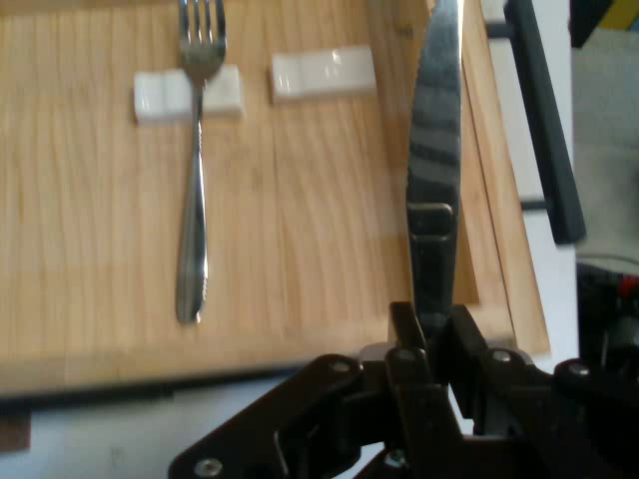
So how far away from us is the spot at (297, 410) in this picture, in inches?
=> I'd estimate 4.7 in.
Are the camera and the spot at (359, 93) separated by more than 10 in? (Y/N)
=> Y
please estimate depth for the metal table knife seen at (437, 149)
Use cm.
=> Roughly 15.8 cm from the viewpoint.
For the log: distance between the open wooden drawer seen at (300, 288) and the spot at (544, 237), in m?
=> Close to 0.183 m.
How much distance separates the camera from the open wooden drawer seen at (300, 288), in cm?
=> The depth is 40.5 cm.
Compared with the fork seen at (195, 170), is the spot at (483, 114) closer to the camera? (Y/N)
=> Y
